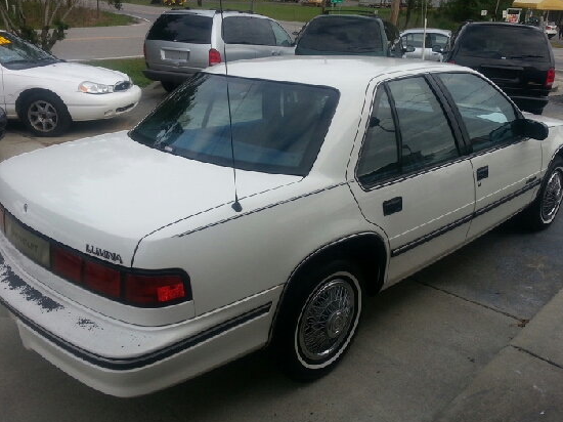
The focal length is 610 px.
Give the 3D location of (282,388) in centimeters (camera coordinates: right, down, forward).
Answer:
(0, 95, 327)

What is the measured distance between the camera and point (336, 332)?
332 cm

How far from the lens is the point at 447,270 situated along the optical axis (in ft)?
15.6

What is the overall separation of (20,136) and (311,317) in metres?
6.72

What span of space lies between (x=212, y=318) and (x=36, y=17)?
73.7 feet

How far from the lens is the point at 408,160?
3565 mm

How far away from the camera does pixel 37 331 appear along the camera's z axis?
105 inches

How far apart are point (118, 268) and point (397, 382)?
172cm

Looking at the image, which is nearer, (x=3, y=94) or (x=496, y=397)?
(x=496, y=397)

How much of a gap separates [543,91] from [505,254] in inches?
236

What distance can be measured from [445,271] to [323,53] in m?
6.89

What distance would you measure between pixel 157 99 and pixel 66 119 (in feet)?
12.2

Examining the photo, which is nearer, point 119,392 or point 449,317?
point 119,392

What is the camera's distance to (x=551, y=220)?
566cm

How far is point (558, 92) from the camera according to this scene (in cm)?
1661

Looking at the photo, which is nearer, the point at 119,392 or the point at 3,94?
the point at 119,392

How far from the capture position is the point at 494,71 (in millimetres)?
10086

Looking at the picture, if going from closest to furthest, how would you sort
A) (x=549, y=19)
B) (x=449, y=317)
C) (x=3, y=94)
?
(x=449, y=317)
(x=3, y=94)
(x=549, y=19)

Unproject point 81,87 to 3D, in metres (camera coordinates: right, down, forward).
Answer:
(-2.79, -1.72, 8.52)

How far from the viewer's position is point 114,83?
348 inches

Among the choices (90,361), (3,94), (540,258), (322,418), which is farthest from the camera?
(3,94)

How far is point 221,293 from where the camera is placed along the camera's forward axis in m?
2.59

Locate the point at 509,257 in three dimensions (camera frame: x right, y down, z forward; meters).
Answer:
(1.89, 0.39, 5.03)
